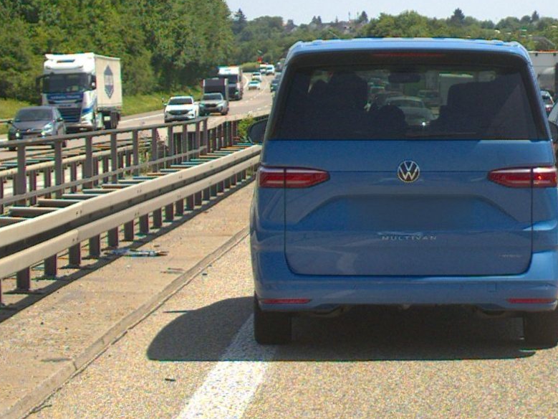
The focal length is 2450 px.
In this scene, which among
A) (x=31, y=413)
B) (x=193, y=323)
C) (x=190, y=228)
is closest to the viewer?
(x=31, y=413)

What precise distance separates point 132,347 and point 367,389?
2.49 metres

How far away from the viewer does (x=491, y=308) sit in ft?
45.5

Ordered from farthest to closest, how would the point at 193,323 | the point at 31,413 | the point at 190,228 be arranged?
the point at 190,228
the point at 193,323
the point at 31,413

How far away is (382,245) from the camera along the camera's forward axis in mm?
13993

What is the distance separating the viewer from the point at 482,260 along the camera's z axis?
45.9 ft

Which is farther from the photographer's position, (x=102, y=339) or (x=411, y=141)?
(x=102, y=339)

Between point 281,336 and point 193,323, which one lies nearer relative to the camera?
point 281,336

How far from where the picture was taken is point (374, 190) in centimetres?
1395

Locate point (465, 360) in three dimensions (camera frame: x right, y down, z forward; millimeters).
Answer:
(1095, 884, 14442)

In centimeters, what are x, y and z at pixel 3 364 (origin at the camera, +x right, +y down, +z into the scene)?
(-150, 84, 1361)

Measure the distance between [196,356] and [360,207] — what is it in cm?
149

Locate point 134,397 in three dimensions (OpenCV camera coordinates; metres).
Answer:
(-0.74, 0.96, 12.79)

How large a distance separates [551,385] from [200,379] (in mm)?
1926

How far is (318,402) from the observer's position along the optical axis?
12550mm

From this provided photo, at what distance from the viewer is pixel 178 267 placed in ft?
69.7

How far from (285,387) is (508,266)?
1590 millimetres

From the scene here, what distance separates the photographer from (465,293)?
1388 cm

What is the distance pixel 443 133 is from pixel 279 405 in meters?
2.35

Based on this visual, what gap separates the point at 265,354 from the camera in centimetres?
1478

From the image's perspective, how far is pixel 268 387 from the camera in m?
13.2

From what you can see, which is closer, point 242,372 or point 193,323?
point 242,372

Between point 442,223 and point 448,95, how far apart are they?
2.39 ft
